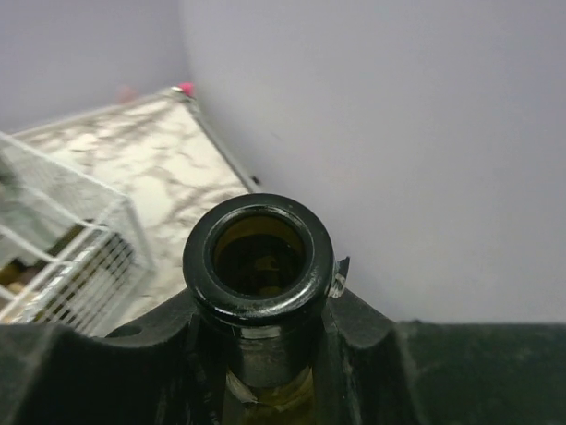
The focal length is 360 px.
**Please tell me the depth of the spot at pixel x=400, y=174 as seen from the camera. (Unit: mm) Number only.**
327

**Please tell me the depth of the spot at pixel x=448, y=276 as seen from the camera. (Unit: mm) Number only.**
328

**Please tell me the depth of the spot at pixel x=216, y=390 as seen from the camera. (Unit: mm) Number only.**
85

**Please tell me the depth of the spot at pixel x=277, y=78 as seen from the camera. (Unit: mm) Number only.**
430

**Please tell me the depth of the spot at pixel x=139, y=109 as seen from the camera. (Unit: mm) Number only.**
603

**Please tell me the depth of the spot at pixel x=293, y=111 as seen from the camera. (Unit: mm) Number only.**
429

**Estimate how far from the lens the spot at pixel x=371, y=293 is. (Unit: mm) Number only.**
447

